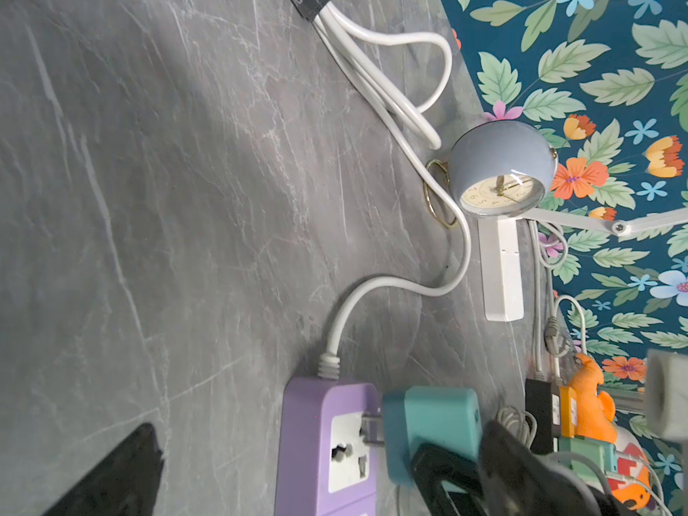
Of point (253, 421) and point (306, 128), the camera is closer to point (253, 421).
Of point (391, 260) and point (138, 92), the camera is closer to point (138, 92).
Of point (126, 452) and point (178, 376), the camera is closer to point (126, 452).
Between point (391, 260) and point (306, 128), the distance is 121 mm.
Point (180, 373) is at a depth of 164 mm.
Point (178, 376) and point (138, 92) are 123 mm apart.
